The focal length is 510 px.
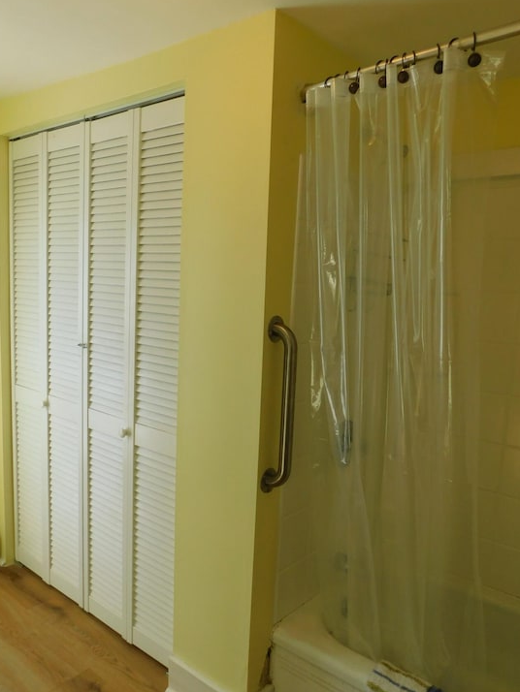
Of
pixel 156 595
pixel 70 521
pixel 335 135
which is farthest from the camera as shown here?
pixel 70 521

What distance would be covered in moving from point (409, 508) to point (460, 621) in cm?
35

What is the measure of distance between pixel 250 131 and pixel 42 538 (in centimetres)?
196

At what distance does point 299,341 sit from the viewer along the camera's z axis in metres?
1.51

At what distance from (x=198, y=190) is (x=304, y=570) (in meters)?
1.27

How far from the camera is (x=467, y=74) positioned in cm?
118

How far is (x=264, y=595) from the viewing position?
1.53 meters

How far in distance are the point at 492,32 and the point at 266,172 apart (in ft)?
1.90

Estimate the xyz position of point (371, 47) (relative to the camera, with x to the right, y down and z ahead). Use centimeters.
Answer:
(33, -89, 157)

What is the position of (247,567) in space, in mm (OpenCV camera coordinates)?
(-36, 650, 1481)

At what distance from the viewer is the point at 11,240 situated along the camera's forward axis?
2.29 metres

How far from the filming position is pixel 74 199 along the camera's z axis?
6.49ft

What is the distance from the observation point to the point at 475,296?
4.02 feet

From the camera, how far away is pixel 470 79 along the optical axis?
118 centimetres

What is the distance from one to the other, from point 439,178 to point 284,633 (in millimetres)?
1368

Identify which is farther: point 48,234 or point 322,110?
point 48,234

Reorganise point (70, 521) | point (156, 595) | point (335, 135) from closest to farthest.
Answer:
point (335, 135) < point (156, 595) < point (70, 521)

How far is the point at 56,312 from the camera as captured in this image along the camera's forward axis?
6.87 feet

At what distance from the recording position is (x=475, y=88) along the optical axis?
3.89 ft

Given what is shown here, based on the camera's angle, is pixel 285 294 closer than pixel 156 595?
Yes

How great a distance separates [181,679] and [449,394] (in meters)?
1.30

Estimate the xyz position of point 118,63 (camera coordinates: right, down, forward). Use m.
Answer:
(-0.47, -0.94, 1.73)

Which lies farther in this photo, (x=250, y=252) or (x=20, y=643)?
(x=20, y=643)
